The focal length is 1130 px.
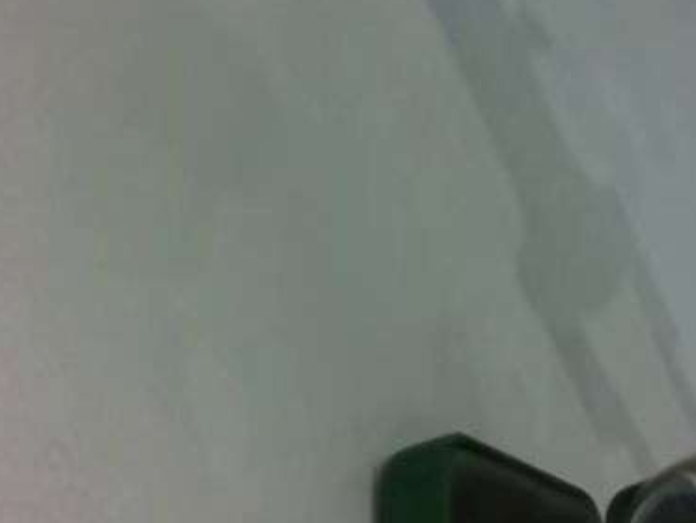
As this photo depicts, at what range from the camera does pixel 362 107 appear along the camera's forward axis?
0.889ft

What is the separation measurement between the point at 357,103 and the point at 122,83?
0.252 feet

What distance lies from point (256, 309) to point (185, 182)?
2.7cm

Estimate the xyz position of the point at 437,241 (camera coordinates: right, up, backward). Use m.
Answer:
(0.022, 0.005, -0.278)

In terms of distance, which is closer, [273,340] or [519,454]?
[273,340]

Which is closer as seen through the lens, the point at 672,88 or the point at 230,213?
the point at 230,213

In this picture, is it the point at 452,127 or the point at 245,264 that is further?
the point at 452,127

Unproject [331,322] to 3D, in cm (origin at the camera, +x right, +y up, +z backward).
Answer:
(-0.3, -1.2, -23.2)

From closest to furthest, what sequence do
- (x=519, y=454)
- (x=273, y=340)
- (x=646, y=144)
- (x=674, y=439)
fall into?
(x=273, y=340) < (x=519, y=454) < (x=674, y=439) < (x=646, y=144)

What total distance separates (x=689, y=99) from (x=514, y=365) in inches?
10.06

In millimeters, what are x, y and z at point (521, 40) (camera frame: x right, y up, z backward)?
(56, 72, -365)

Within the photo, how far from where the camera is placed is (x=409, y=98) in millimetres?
292

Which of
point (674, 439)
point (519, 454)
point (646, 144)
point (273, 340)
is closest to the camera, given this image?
point (273, 340)

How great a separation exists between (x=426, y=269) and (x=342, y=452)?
63mm

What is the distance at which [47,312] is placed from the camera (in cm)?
17.5

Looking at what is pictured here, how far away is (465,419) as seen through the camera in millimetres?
262

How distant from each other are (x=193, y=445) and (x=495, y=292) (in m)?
0.124

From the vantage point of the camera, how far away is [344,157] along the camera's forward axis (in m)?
0.257

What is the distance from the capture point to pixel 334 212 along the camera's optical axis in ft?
0.809

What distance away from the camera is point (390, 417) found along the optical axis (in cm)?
23.8

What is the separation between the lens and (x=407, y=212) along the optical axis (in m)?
0.272

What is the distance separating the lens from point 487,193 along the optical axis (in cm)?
30.9

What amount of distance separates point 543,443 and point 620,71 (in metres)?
0.195
